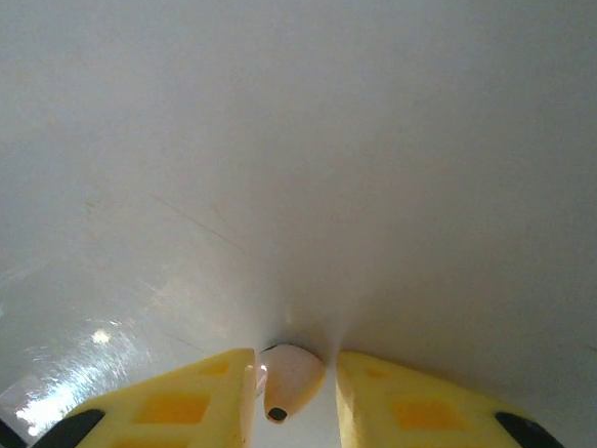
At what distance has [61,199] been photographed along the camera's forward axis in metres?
0.114

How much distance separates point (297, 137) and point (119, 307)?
92 mm

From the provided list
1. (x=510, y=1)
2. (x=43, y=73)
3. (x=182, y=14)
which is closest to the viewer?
(x=510, y=1)

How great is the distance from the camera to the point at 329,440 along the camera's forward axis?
107mm

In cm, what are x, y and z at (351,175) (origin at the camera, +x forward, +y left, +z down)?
(6.8, -0.9, -0.8)

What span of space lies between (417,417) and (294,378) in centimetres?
2.7

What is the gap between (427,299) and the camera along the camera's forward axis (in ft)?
0.237

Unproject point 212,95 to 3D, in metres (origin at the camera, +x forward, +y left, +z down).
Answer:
(0.073, 0.016, -0.023)

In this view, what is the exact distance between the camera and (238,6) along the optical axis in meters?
0.063

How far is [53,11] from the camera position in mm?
82

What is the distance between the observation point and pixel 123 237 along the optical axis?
0.355ft

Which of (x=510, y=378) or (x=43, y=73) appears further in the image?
(x=43, y=73)

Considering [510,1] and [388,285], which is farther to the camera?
[388,285]

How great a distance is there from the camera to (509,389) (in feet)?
0.239

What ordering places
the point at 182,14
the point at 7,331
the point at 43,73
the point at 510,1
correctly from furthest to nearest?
the point at 7,331 > the point at 43,73 > the point at 182,14 > the point at 510,1

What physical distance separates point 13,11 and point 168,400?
0.089 m

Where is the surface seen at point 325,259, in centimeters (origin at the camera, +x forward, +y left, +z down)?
(7.9, -0.5, 0.7)

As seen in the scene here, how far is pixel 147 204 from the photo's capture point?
9.7 cm

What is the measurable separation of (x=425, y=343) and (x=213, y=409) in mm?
41

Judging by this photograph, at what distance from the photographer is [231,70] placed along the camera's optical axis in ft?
0.225

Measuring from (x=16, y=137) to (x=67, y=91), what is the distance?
0.032 metres

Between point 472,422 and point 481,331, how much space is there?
0.051 feet
